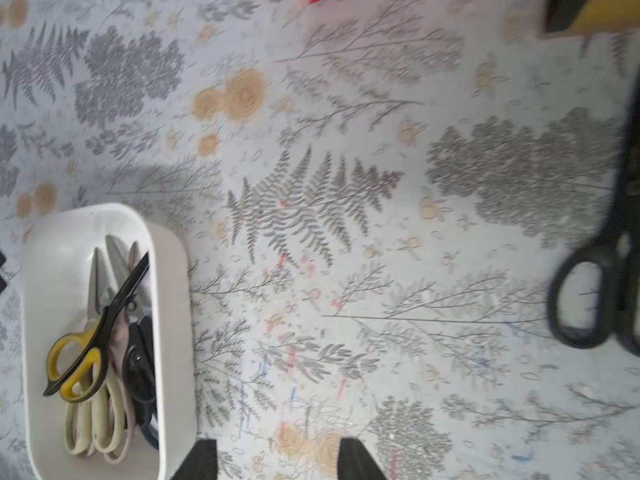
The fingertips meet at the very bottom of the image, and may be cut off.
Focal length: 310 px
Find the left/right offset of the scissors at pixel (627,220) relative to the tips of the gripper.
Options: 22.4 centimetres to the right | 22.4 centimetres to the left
22.4 centimetres to the right

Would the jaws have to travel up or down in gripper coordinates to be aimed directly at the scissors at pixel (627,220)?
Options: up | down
up

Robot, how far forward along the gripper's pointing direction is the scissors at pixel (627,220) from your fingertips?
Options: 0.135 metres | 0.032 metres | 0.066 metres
0.135 metres

